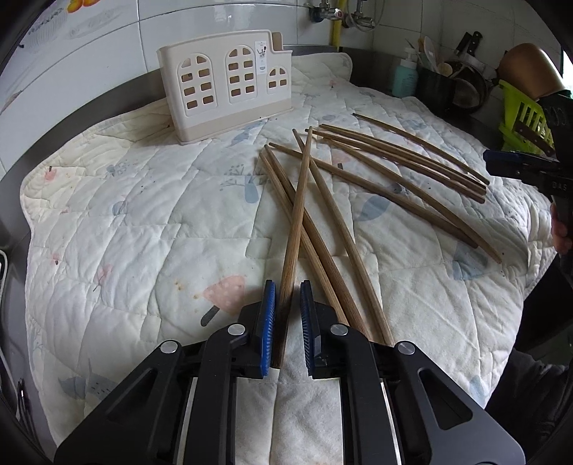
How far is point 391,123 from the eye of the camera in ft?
0.985

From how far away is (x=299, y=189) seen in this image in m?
0.177

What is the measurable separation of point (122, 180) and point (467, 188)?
41.7 cm

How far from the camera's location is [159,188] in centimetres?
19.6

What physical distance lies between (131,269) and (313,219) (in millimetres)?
146

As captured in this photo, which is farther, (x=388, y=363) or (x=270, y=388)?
(x=270, y=388)

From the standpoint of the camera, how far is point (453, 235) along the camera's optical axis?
0.153 meters

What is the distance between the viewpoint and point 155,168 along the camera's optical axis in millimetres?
223

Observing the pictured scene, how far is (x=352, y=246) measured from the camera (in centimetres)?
14.5

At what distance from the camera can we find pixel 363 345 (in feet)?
0.212

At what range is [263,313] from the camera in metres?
0.087

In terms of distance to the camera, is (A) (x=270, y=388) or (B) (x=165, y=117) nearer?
(A) (x=270, y=388)

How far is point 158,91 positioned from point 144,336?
351mm

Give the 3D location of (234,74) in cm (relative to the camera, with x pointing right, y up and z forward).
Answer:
(-7.0, 20.3, 22.7)

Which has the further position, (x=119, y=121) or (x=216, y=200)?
(x=119, y=121)

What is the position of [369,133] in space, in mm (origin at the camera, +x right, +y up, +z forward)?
(112, 136, 271)

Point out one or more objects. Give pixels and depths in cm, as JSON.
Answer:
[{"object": "quilted mat", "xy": [143, 222], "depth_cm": 16.6}, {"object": "cream utensil holder", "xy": [226, 82], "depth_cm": 22.9}]

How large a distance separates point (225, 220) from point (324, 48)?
1.673ft
